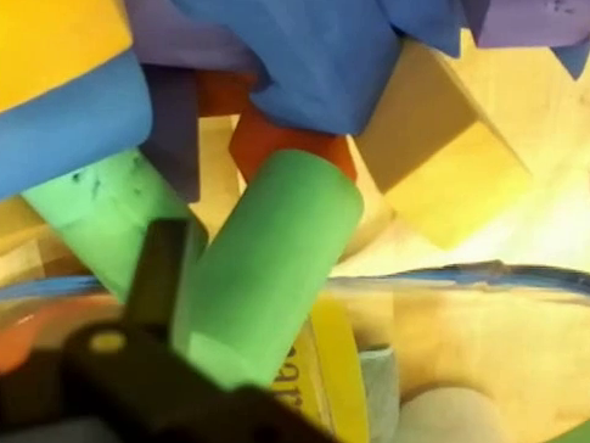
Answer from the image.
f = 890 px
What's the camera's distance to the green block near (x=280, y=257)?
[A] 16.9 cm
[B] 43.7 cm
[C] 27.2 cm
C
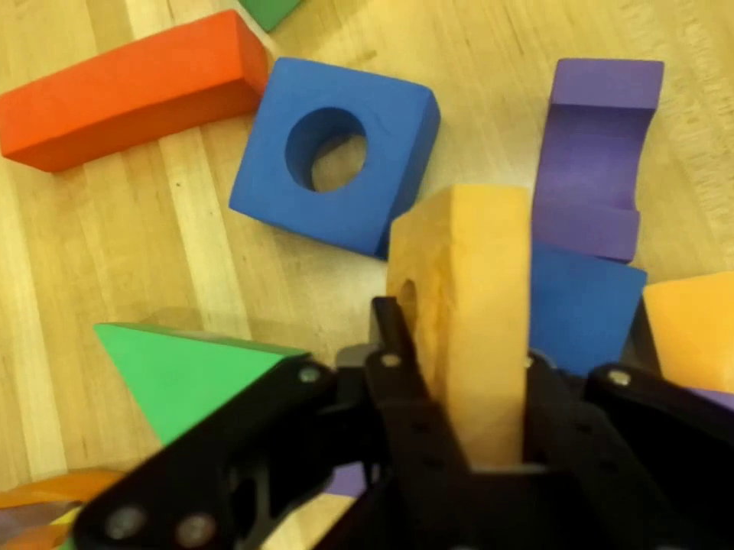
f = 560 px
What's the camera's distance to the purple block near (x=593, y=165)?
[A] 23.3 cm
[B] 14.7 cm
A
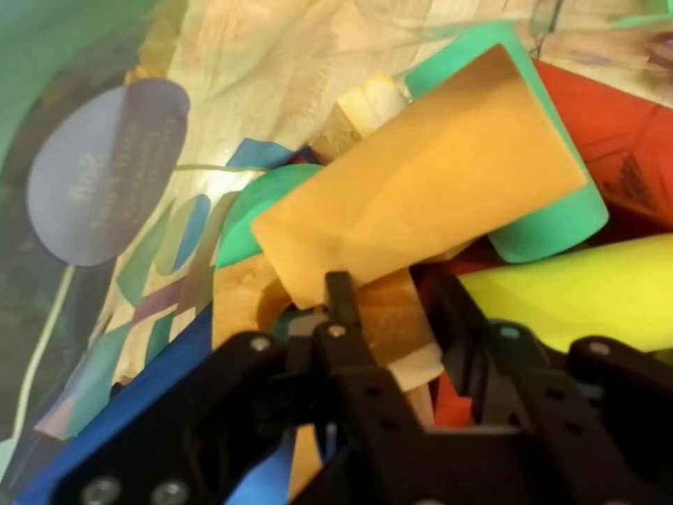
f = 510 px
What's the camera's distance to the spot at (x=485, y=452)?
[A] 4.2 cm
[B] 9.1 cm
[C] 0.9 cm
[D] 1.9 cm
B
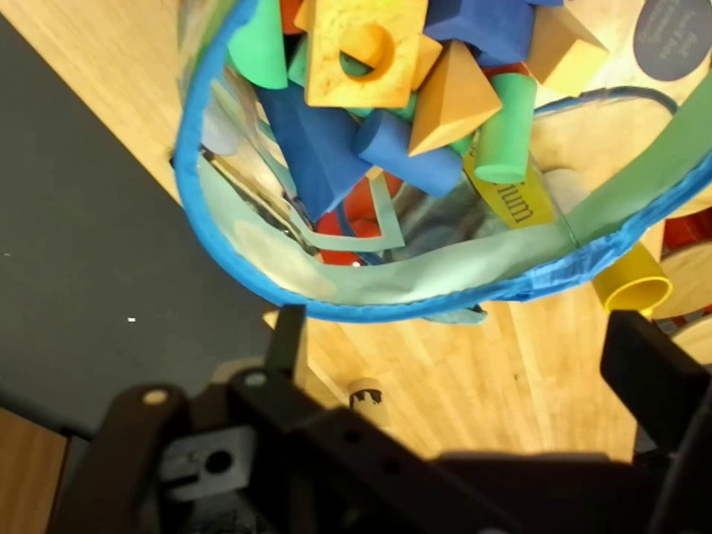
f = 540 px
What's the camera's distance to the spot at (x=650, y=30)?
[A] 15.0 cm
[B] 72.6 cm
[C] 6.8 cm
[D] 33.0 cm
D
